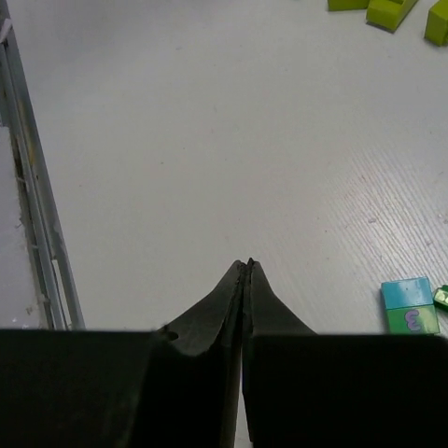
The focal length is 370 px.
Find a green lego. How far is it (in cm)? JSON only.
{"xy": [447, 21], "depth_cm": 30.2}
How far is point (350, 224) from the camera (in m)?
0.31
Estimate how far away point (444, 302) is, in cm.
24.6
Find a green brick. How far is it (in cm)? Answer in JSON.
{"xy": [414, 319], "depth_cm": 24.7}
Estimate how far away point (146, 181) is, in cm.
38.0
